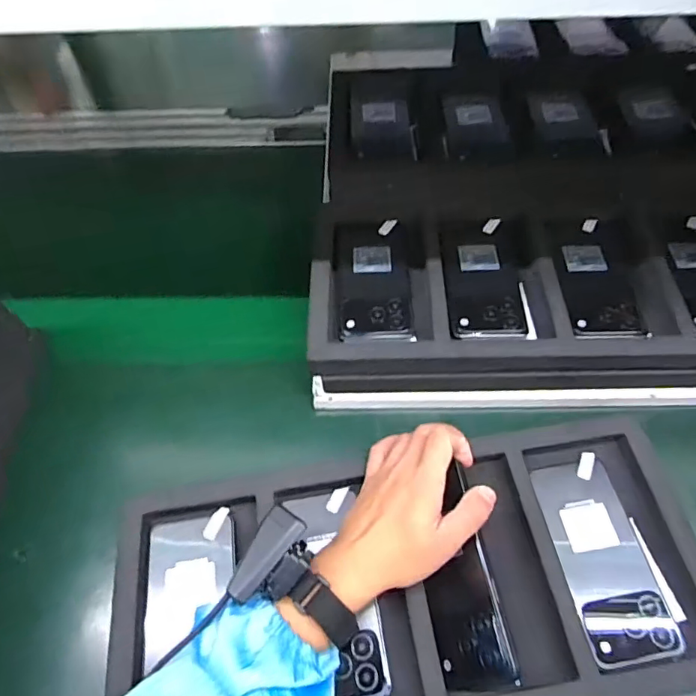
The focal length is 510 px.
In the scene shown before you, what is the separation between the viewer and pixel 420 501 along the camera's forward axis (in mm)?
388

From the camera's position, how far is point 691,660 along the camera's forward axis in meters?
0.38

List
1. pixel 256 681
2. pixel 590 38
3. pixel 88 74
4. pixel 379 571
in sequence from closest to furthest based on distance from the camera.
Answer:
pixel 256 681, pixel 379 571, pixel 590 38, pixel 88 74

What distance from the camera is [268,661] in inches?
12.79

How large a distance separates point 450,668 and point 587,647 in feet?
0.34

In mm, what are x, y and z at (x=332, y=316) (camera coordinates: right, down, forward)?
(-15, -31, 501)

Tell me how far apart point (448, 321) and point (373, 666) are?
0.30 m

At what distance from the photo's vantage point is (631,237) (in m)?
0.55

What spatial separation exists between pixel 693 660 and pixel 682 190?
0.46 meters

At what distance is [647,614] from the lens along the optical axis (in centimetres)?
39.6

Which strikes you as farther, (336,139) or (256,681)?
(336,139)

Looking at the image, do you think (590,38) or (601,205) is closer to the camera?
(601,205)

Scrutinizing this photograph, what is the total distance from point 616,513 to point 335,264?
1.176 feet

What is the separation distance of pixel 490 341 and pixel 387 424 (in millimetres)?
132

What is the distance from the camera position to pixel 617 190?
1.878 feet

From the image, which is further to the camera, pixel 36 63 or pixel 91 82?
pixel 36 63

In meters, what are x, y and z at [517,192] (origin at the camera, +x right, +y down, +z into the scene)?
(0.193, -0.177, 0.581)

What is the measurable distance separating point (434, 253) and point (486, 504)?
27.0cm

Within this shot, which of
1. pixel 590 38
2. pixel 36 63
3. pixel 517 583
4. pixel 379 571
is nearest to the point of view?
pixel 379 571

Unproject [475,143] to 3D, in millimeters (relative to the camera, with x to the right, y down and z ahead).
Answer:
(151, -241, 603)

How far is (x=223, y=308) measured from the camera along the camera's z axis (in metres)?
0.59

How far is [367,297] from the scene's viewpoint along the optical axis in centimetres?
51.6

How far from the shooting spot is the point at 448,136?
1.982ft
